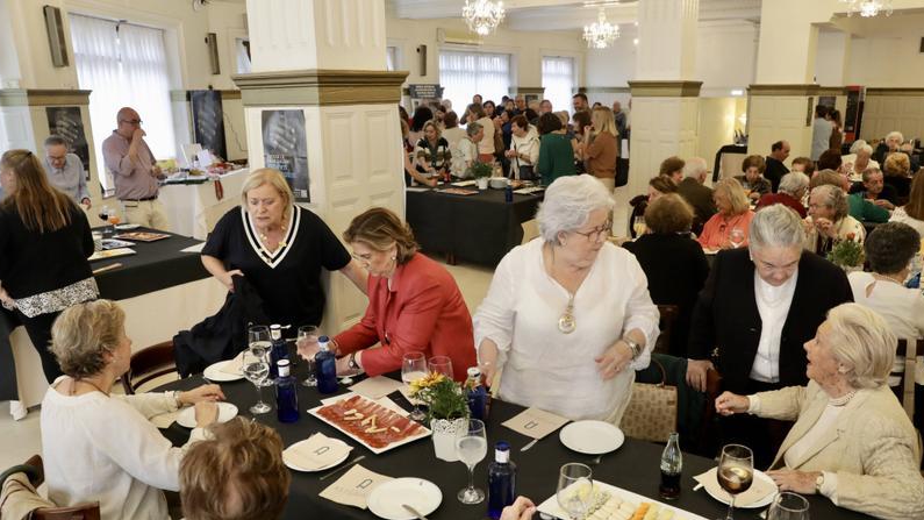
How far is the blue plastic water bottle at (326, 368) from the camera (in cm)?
256.1
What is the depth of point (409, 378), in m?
2.31
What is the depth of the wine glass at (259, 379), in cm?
245.1
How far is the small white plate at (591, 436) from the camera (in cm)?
218.6
